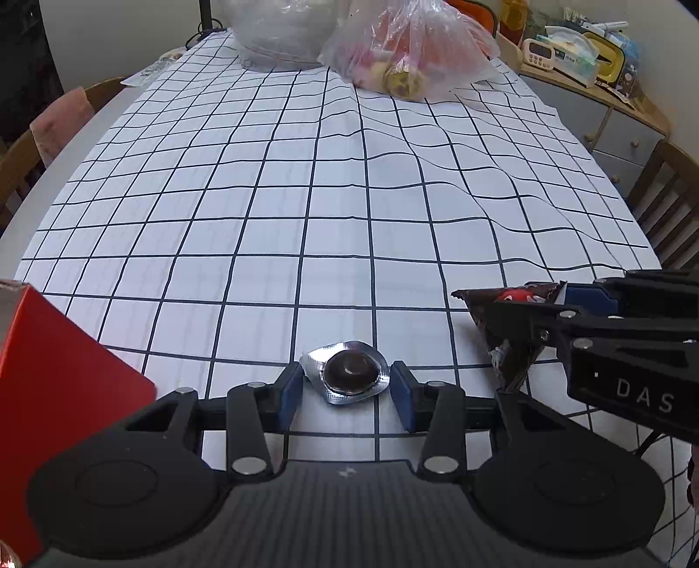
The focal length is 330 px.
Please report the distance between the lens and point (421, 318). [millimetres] approx. 195mm
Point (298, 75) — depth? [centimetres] approx. 40.2cm
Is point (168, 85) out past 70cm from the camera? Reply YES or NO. NO
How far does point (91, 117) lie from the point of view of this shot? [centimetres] approx. 47.0cm
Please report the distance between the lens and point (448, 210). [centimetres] approx. 24.5cm
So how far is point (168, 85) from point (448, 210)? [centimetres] approx. 49.3cm
